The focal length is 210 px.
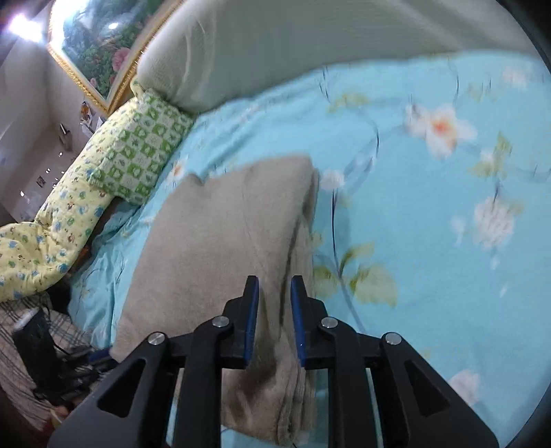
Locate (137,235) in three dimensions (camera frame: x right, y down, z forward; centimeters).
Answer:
(-32.6, 1.3, 42.4)

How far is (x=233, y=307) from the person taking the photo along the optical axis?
92 millimetres

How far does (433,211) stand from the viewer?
0.159m

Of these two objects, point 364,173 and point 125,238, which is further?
point 125,238

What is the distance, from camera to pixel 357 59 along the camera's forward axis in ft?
0.973

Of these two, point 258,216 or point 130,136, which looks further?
point 130,136

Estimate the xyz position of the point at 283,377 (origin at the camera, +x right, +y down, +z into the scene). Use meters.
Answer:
(0.004, 0.093, 0.112)

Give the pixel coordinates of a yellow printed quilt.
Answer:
(51,234)

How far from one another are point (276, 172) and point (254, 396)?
206mm

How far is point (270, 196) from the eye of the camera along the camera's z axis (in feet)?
0.660

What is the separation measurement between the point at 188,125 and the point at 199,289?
0.560 metres

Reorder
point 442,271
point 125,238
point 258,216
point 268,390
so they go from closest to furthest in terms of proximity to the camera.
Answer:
point 268,390 → point 442,271 → point 258,216 → point 125,238

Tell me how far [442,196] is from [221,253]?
21.6 centimetres

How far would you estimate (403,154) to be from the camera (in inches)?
7.91

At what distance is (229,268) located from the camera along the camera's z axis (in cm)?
17.1

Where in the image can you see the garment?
[223, 241]

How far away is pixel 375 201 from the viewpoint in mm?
192

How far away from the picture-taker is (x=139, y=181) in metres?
0.498

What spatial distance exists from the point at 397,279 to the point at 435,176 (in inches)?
4.69
